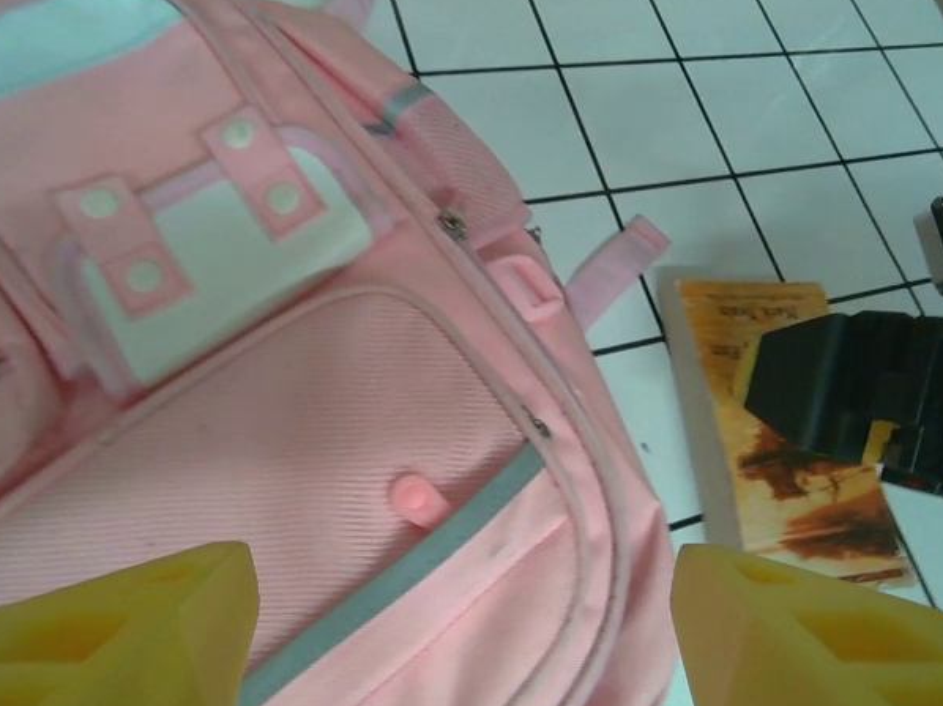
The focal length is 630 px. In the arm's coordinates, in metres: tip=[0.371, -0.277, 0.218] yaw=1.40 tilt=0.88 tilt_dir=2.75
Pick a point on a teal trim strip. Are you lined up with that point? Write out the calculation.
Teal trim strip: at (43, 41)
Where the gripper would land if lowered straight down: (370, 587)
Error right in the image ≈ -0.139 m
Error up in the image ≈ 0.201 m
Image right, in the arm's axes = (cos(yaw), sin(yaw)) = (cos(1.40), sin(1.40)) = (0.170, 0.985)
Image up, in the arm's axes = (-sin(yaw), cos(yaw)) = (-0.985, 0.170)
Move = error right · image right + error up · image up = -0.139 · (0.170, 0.985) + 0.201 · (-0.985, 0.170) = (-0.222, -0.103) m
Target = tip + move = (0.371, -0.277) + (-0.222, -0.103) = (0.149, -0.380) m
Distance to move = √((-0.222)² + (-0.103)²) = 0.245 m
Lined up (within 0.02 m)? 0.245 ≥ 0.02, so no
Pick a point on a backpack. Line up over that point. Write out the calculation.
Backpack: at (264, 314)
Where the gripper would land if lowered straight down: (370, 587)
Error right in the image ≈ -0.042 m
Error up in the image ≈ 0.092 m
Image right, in the arm's axes = (cos(yaw), sin(yaw)) = (cos(1.40), sin(1.40)) = (0.170, 0.985)
Image up, in the arm's axes = (-sin(yaw), cos(yaw)) = (-0.985, 0.170)
Move = error right · image right + error up · image up = -0.042 · (0.170, 0.985) + 0.092 · (-0.985, 0.170) = (-0.098, -0.026) m
Target = tip + move = (0.371, -0.277) + (-0.098, -0.026) = (0.273, -0.303) m
Distance to move = √((-0.098)² + (-0.026)²) = 0.101 m
Lined up before the move (within 0.02 m)? 0.101 ≥ 0.02, so no
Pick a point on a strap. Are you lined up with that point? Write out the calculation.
Strap: at (625, 256)
Where the gripper would land if lowered straight down: (370, 587)
Error right in the image ≈ 0.155 m
Error up in the image ≈ 0.189 m
Image right, in the arm's axes = (cos(yaw), sin(yaw)) = (cos(1.40), sin(1.40)) = (0.170, 0.985)
Image up, in the arm's axes = (-sin(yaw), cos(yaw)) = (-0.985, 0.170)
Move = error right · image right + error up · image up = 0.155 · (0.170, 0.985) + 0.189 · (-0.985, 0.170) = (-0.160, 0.185) m
Target = tip + move = (0.371, -0.277) + (-0.160, 0.185) = (0.211, -0.092) m
Distance to move = √((-0.160)² + 0.185²) = 0.245 m
Lined up (within 0.02 m)? 0.245 ≥ 0.02, so no
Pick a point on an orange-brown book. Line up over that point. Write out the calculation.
Orange-brown book: at (782, 503)
Where the gripper would land if lowered straight down: (370, 587)
Error right in the image ≈ 0.219 m
Error up in the image ≈ 0.042 m
Image right, in the arm's axes = (cos(yaw), sin(yaw)) = (cos(1.40), sin(1.40)) = (0.170, 0.985)
Image up, in the arm's axes = (-sin(yaw), cos(yaw)) = (-0.985, 0.170)
Move = error right · image right + error up · image up = 0.219 · (0.170, 0.985) + 0.042 · (-0.985, 0.170) = (-0.004, 0.223) m
Target = tip + move = (0.371, -0.277) + (-0.004, 0.223) = (0.367, -0.054) m
Distance to move = √((-0.004)² + 0.223²) = 0.223 m
Lined up before the move (within 0.02 m)? 0.223 ≥ 0.02, so no
